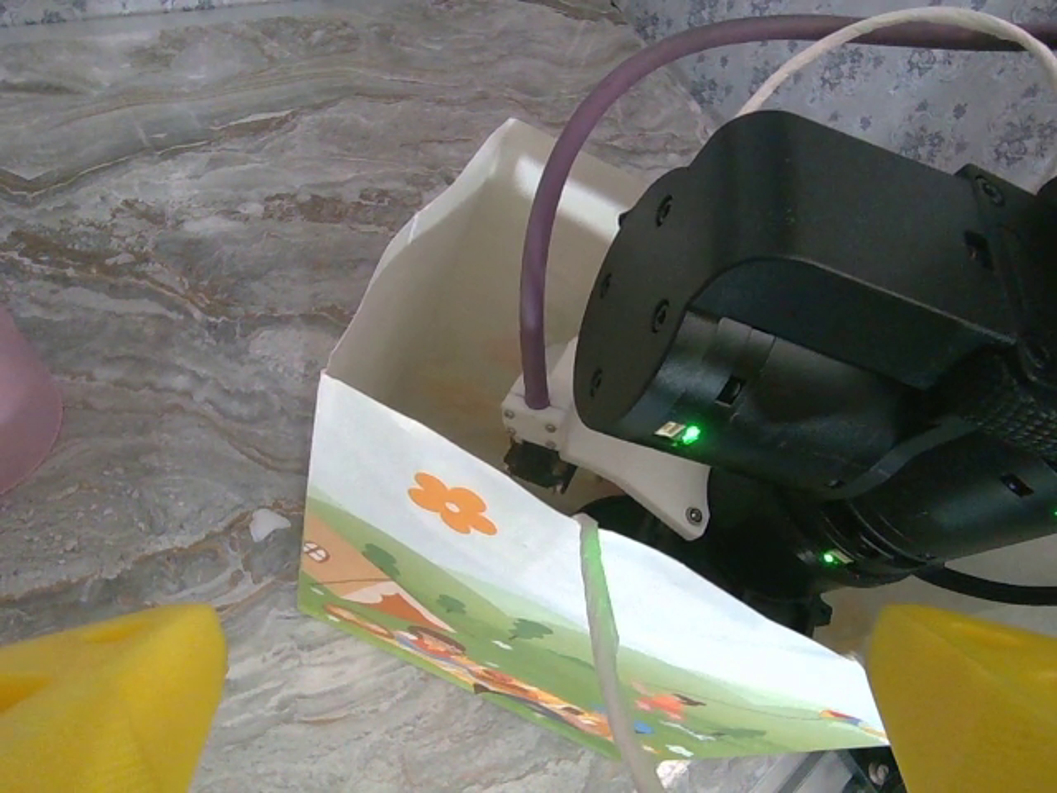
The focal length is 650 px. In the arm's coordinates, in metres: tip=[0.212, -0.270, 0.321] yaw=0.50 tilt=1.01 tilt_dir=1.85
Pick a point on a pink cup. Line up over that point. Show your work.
Pink cup: pixel (30, 403)
Where the gripper would land: (361, 736)
Gap right in the image: about -0.190 m
Gap up in the image: about 0.145 m
Image right, in the arm's axes = (cos(yaw), sin(yaw)) = (cos(0.50), sin(0.50)) = (0.878, 0.479)
Image up, in the arm's axes = (-sin(yaw), cos(yaw)) = (-0.479, 0.878)
Move = gap right * image right + gap up * image up = -0.190 * (0.878, 0.479) + 0.145 * (-0.479, 0.878) = (-0.236, 0.036) m
Target = tip + move = (0.212, -0.270) + (-0.236, 0.036) = (-0.024, -0.234) m
Distance to move = sqrt((-0.236)^2 + 0.036^2) = 0.239 m
Lined up before moving (within 0.02 m)? 0.239 >= 0.02, so no
